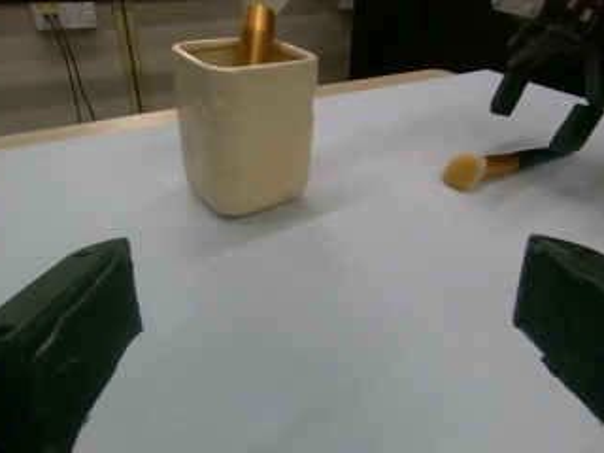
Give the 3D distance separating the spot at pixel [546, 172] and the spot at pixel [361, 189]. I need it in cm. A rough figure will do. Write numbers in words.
Nineteen centimetres
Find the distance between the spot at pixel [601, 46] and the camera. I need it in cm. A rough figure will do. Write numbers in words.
Thirty-one centimetres
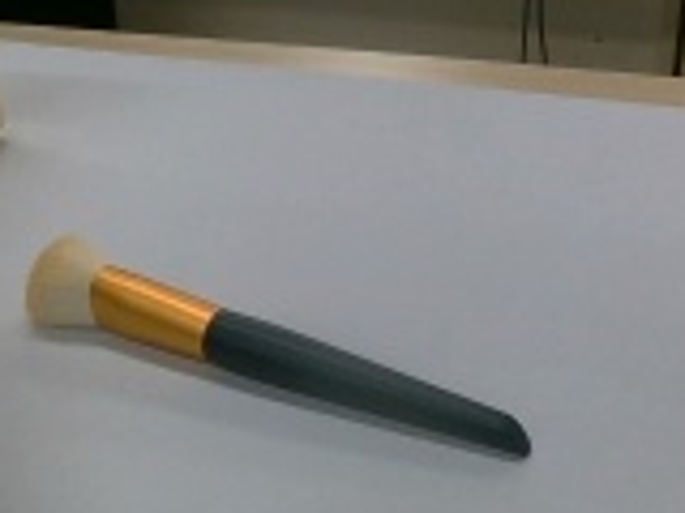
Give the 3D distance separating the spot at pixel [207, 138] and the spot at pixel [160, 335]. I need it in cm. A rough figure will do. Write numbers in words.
Eighteen centimetres
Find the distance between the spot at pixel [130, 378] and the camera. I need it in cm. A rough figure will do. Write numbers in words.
Twenty-eight centimetres
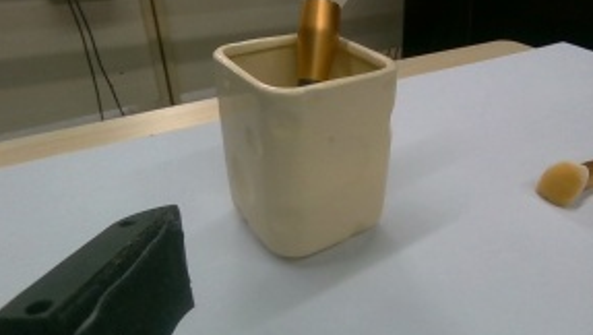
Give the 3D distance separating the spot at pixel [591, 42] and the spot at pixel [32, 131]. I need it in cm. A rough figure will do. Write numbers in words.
One hundred fifty-two centimetres
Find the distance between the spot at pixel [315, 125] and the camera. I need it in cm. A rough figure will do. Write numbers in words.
Twenty-two centimetres
